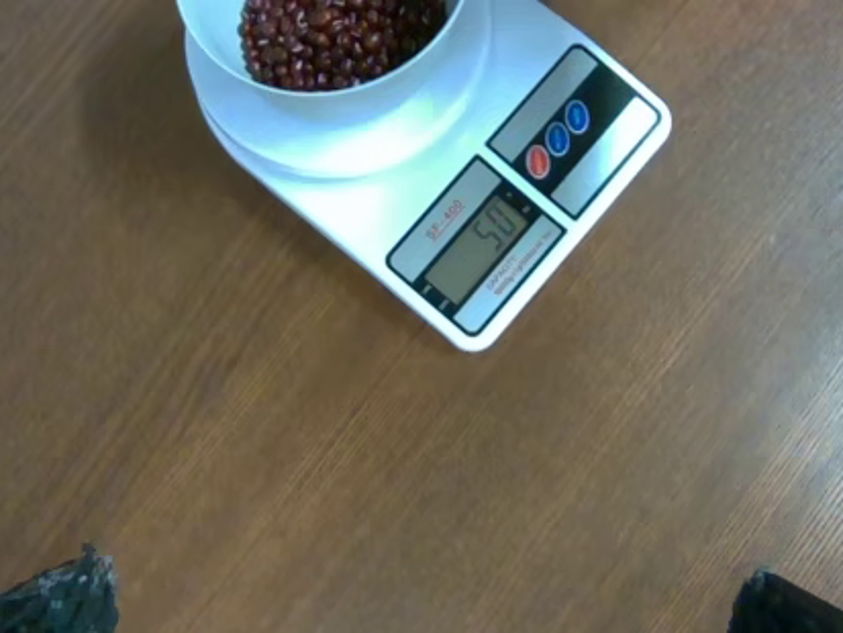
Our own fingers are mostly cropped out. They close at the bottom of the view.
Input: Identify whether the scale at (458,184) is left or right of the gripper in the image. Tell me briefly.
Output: The scale? right.
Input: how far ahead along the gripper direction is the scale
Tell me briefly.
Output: 24.6 cm or so.
